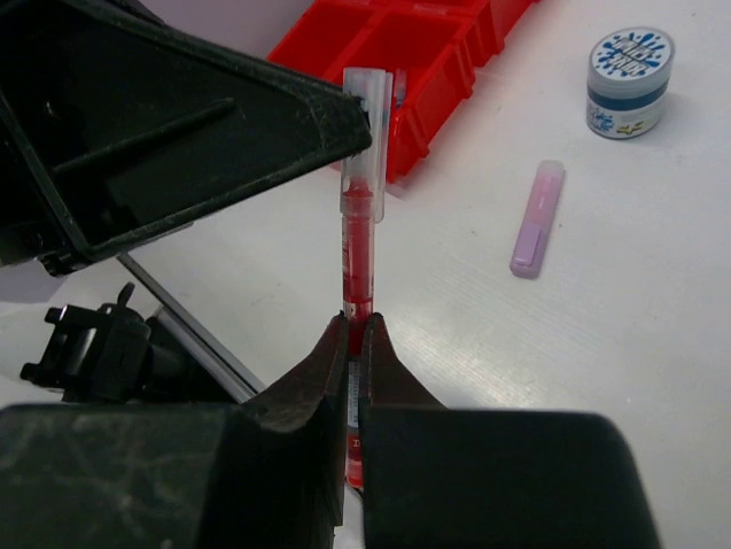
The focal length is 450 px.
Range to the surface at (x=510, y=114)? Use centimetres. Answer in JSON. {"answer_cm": 47.4}
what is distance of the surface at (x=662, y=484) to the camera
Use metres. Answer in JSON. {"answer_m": 0.294}
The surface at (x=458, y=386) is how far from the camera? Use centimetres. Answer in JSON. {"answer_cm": 37.5}
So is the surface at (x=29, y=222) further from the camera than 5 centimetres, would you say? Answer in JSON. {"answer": true}
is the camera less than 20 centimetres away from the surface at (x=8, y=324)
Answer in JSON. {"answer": false}
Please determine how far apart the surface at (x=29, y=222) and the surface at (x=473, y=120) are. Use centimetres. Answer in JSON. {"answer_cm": 45.5}
